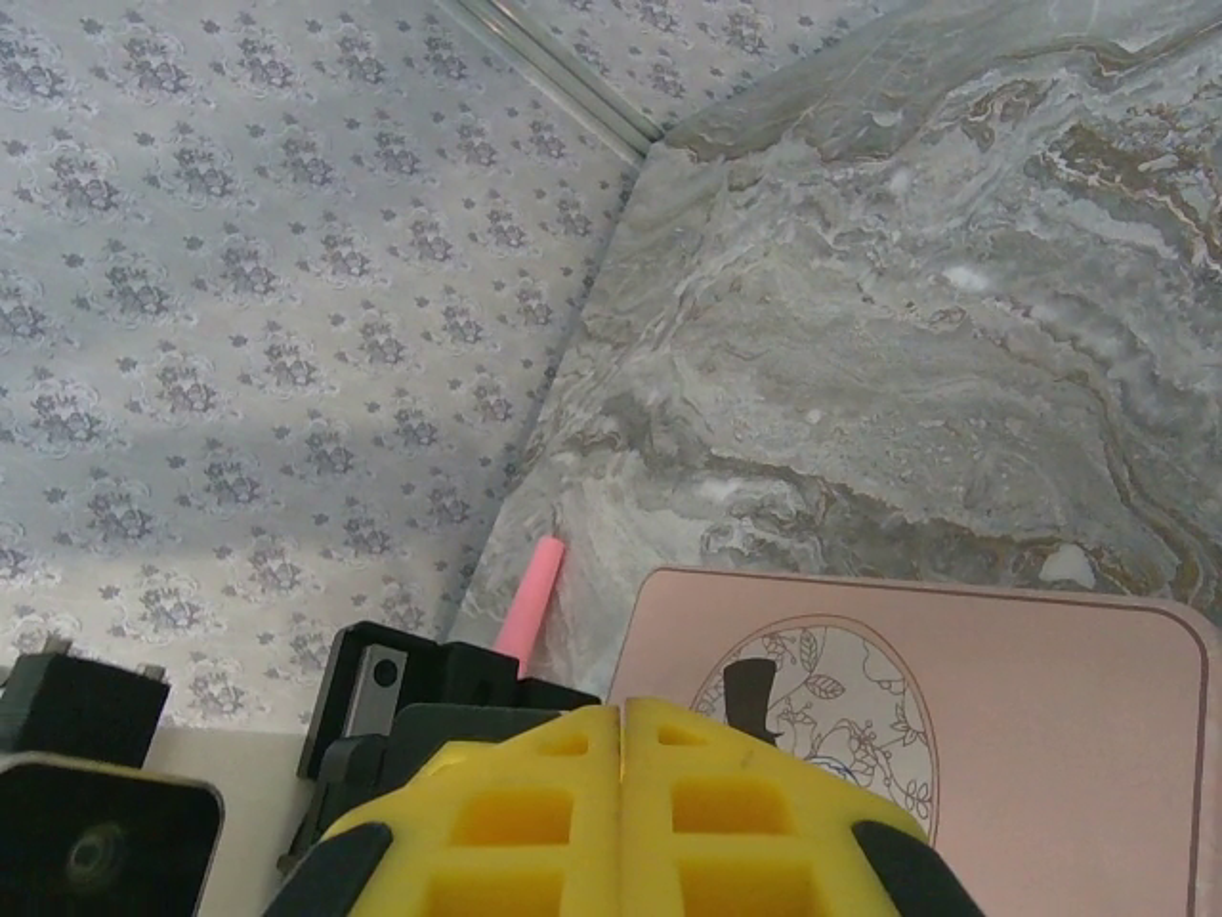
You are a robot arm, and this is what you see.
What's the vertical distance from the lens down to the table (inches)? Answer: approx. 12.7 inches
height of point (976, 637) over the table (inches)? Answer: approx. 3.4 inches
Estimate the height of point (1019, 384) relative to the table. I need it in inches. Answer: approx. 0.0 inches
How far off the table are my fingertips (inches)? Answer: approx. 10.1 inches
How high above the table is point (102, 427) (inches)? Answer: approx. 12.7 inches
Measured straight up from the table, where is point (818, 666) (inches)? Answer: approx. 3.4 inches
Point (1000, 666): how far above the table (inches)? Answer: approx. 3.4 inches
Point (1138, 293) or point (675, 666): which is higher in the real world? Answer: point (675, 666)
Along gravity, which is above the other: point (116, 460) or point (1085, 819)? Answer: point (116, 460)
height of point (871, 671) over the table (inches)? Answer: approx. 3.4 inches
